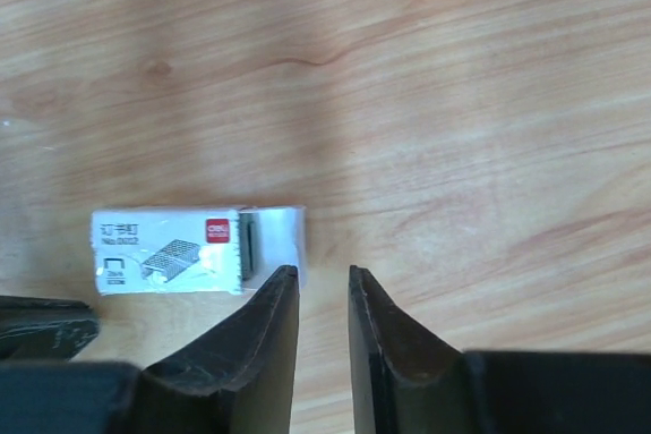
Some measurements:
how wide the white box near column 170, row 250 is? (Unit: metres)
about 0.029m
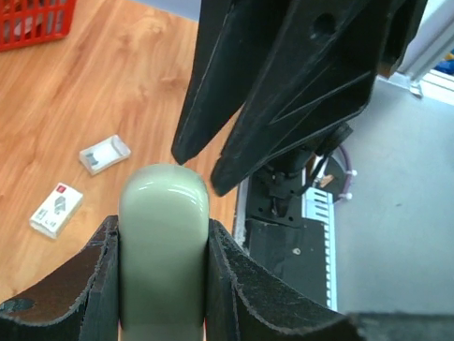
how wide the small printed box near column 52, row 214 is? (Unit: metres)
about 0.032m
